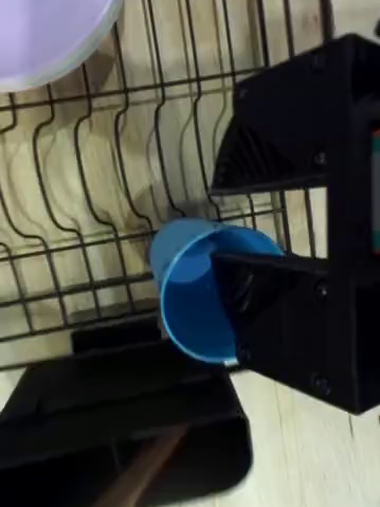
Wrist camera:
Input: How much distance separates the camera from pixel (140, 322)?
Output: about 31.2 centimeters
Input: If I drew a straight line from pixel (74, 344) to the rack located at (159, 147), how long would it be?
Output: about 16.9 centimeters
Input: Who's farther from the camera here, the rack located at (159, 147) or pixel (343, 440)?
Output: pixel (343, 440)
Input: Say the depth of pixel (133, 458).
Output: about 22.4 centimeters
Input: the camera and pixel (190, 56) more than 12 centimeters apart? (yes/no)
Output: yes
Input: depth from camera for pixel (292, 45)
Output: about 30.4 centimeters
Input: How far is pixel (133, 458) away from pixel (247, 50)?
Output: about 29.8 centimeters
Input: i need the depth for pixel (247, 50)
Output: about 30.1 centimeters
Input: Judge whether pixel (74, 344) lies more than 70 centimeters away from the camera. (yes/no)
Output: no
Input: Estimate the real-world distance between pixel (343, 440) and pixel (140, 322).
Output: about 24.0 centimeters
